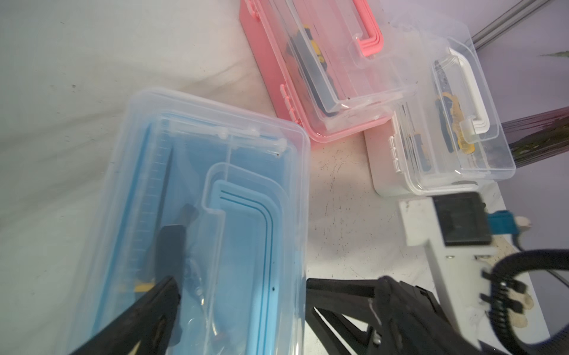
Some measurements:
Query: Which way is the pink toolbox @ <332, 63> from the fingertips, left or right, and how far? Measure in cm. Round it.
Result: 6 centimetres to the right.
Query: Given the wrist camera frame, should the end effector be moved up or down to point directly at the pink toolbox @ <332, 63>?
Result: Up.
Query: What's the z-distance of the pink toolbox @ <332, 63> from the camera? Measure in cm. Round it.
Result: Approximately 24 centimetres.
